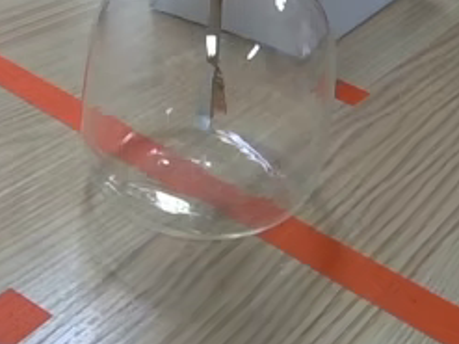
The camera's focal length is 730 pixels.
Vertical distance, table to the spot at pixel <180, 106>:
2.4 inches
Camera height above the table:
7.2 inches
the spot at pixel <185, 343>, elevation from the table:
0.0 inches
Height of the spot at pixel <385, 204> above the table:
0.0 inches
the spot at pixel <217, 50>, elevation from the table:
3.1 inches
